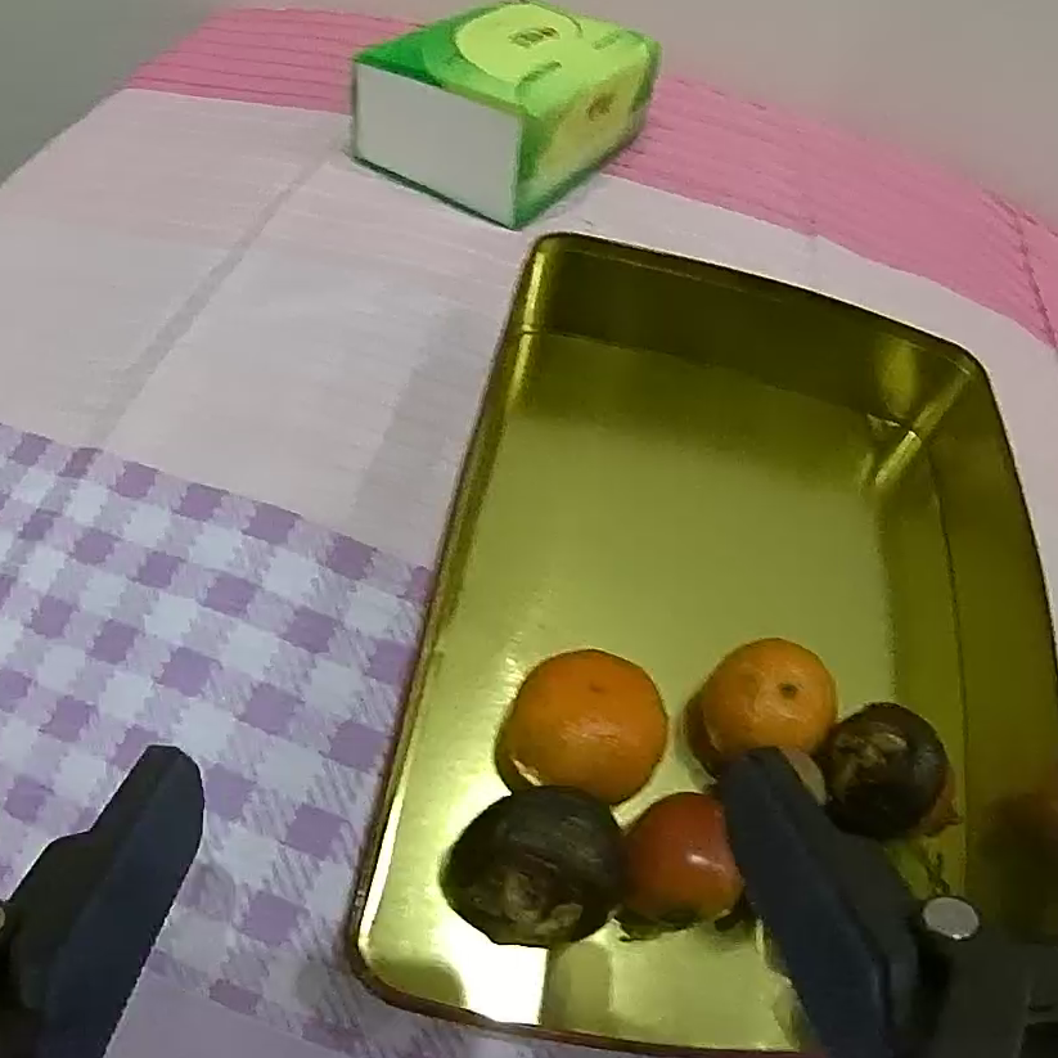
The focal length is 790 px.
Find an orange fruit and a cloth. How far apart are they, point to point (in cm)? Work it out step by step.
Orange fruit: at (585, 724), depth: about 18.0 cm
Cloth: at (121, 480), depth: about 24.3 cm
Difference in the image plane: about 15.5 cm
Depth difference = 24.3 - 18.0 = 6.3 cm
Total distance = sqrt(difference in the image plane^2 + depth difference^2) = sqrt(15.5^2 + 6.3^2) = 16.7 cm
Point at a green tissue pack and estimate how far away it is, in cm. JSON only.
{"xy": [493, 108], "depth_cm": 28.6}
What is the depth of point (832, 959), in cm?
7.2
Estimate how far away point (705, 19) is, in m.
0.392
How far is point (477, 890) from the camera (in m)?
0.164
